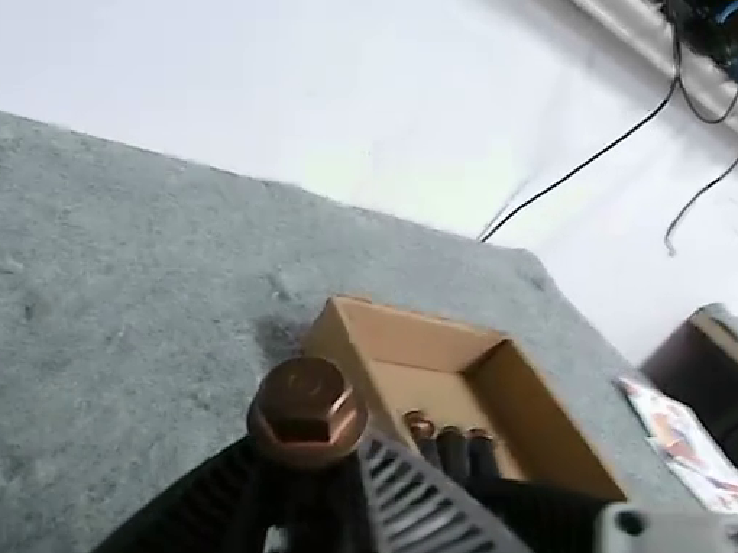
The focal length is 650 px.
- Find the true width of the copper-coloured bolt near <307, 416>.
- 0.8 inches
- How far off is the box near <407, 361> from whoever took this picture?
- 18.8 inches
